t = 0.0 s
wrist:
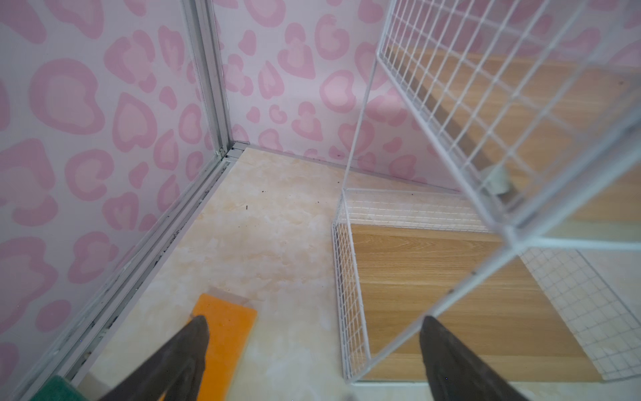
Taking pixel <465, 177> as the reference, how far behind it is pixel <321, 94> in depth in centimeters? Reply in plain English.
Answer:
Taking pixel <465, 177> as the reference, pixel <321, 94> is farther away by 33.7 centimetres.
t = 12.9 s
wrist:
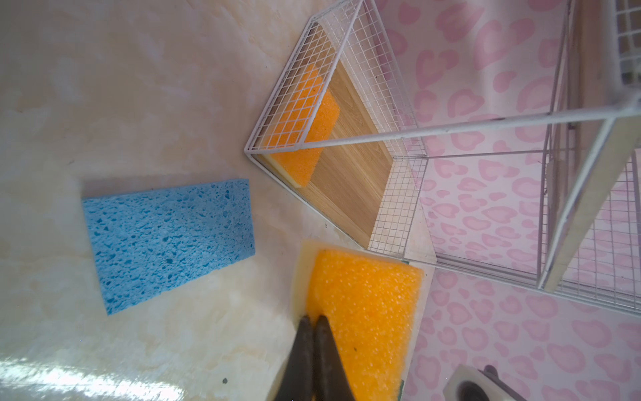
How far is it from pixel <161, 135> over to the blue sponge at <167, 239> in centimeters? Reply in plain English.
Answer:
Between pixel <161, 135> and the blue sponge at <167, 239>, the distance is 7.9 centimetres.
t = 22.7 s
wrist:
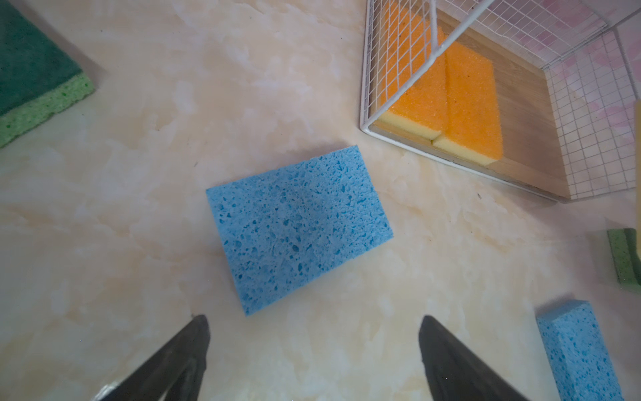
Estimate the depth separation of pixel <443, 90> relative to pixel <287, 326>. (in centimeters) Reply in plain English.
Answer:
With pixel <287, 326> set to zero depth, pixel <443, 90> sits at 6.1 centimetres.
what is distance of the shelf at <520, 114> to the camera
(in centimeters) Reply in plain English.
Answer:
The camera sees the shelf at <520, 114> at a depth of 28.4 centimetres.
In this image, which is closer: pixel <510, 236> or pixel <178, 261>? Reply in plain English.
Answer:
Comparing pixel <510, 236> with pixel <178, 261>, the nearer to the camera is pixel <178, 261>.
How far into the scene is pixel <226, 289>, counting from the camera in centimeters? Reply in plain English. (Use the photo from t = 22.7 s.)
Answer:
Relative to the camera, pixel <226, 289> sits at a depth of 14.4 centimetres.
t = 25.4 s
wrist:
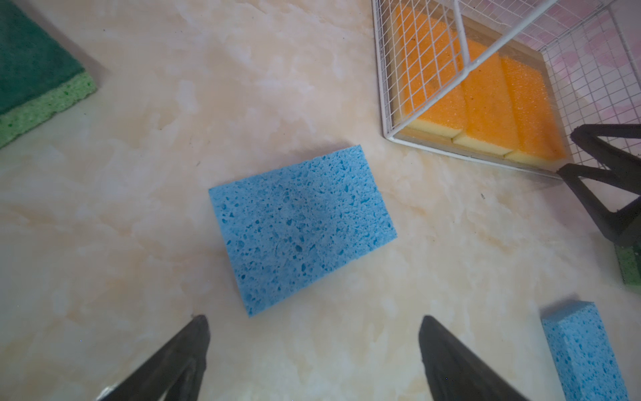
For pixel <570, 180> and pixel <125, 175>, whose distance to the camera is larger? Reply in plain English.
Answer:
Measured from the camera, the farther of pixel <570, 180> and pixel <125, 175> is pixel <570, 180>.
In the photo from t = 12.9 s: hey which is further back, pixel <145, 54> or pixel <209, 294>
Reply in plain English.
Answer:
Measured from the camera, the farther of pixel <145, 54> and pixel <209, 294> is pixel <209, 294>.
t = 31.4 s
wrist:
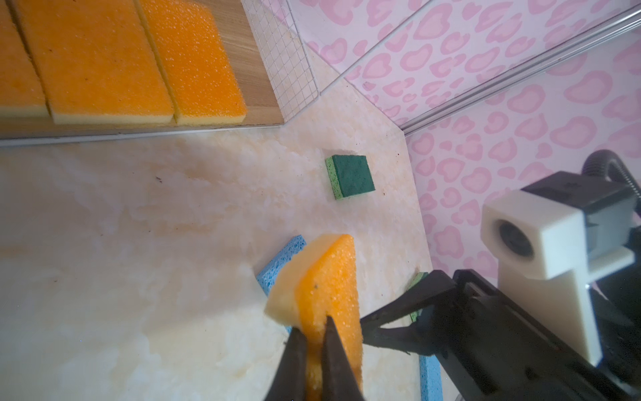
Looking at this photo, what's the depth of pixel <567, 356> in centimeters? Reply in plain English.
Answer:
Pixel <567, 356> sits 11.4 centimetres from the camera.
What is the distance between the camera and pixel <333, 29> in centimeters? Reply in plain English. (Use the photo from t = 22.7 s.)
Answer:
The camera is separated from pixel <333, 29> by 23.0 centimetres.
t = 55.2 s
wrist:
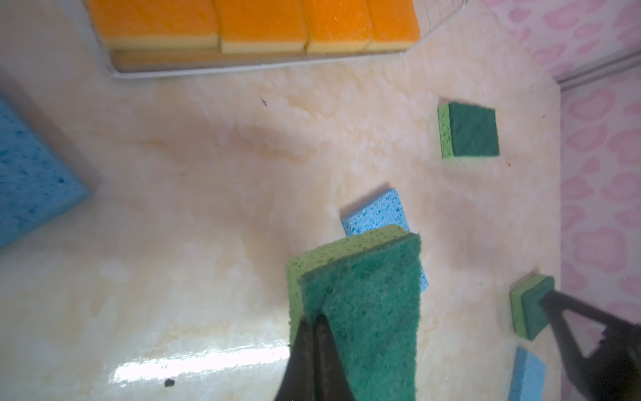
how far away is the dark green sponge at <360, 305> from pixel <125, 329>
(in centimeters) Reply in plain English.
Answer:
The distance separating pixel <125, 329> and the dark green sponge at <360, 305> is roughly 15.8 centimetres.
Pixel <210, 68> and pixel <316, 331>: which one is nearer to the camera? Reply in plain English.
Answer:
Looking at pixel <210, 68> and pixel <316, 331>, what sits nearer the lens is pixel <316, 331>.
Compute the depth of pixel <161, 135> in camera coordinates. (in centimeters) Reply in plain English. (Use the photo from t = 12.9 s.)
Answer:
The depth of pixel <161, 135> is 18.2 centimetres.
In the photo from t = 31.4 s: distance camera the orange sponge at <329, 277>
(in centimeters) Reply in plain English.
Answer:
Seen from the camera, the orange sponge at <329, 277> lies at a depth of 9.5 centimetres.
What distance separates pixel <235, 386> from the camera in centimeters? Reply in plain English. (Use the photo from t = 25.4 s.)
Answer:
The camera is separated from pixel <235, 386> by 13.1 centimetres.
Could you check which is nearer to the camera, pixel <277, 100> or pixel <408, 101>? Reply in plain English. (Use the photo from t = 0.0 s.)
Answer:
In the depth comparison of pixel <277, 100> and pixel <408, 101>, the closer one is pixel <408, 101>.
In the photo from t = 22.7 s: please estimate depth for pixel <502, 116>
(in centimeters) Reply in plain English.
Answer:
The camera sees pixel <502, 116> at a depth of 27.1 centimetres.
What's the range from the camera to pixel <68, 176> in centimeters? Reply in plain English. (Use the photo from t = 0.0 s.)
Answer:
The depth of pixel <68, 176> is 25.2 centimetres.
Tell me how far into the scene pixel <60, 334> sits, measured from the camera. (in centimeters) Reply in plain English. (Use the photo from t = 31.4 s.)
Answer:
The photo places pixel <60, 334> at a depth of 13.8 centimetres.
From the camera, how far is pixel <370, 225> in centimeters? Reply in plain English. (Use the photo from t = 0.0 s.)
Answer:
The distance from the camera to pixel <370, 225> is 36.7 centimetres.
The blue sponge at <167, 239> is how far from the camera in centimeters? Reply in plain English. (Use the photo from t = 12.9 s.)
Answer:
Looking through the camera, the blue sponge at <167, 239> is about 17.7 centimetres away.
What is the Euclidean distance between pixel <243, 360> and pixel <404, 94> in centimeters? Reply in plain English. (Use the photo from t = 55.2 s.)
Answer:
The actual distance between pixel <243, 360> and pixel <404, 94> is close to 32.0 centimetres.
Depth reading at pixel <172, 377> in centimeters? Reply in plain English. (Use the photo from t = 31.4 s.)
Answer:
By my estimate, pixel <172, 377> is 17.1 centimetres from the camera.
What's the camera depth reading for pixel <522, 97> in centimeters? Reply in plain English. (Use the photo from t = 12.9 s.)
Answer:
The depth of pixel <522, 97> is 40.5 centimetres.
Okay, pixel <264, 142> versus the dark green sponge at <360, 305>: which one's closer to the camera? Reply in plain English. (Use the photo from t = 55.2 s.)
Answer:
Out of pixel <264, 142> and the dark green sponge at <360, 305>, closest to the camera is the dark green sponge at <360, 305>.
